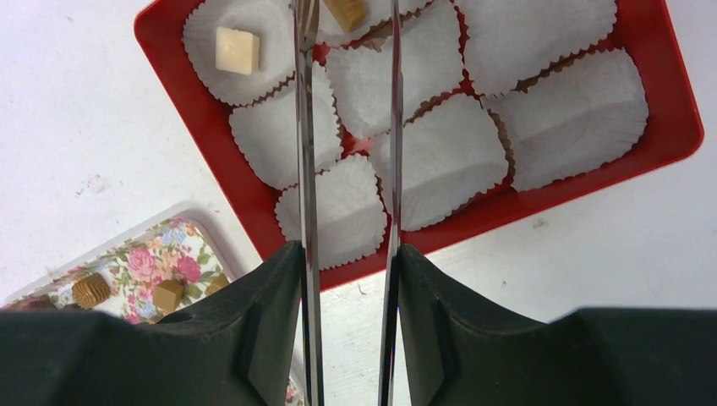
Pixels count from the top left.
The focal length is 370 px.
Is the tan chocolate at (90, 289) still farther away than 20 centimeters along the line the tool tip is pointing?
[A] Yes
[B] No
[B] No
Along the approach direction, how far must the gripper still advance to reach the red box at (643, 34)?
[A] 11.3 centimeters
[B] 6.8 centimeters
[A] 11.3 centimeters
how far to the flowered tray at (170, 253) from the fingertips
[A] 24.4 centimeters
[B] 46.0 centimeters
[A] 24.4 centimeters
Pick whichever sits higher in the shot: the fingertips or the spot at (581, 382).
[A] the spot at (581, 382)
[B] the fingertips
[B] the fingertips
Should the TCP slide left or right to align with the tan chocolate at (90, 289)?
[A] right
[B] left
[B] left
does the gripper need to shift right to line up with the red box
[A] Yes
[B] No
[A] Yes
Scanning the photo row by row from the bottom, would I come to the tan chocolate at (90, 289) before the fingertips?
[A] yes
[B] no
[A] yes
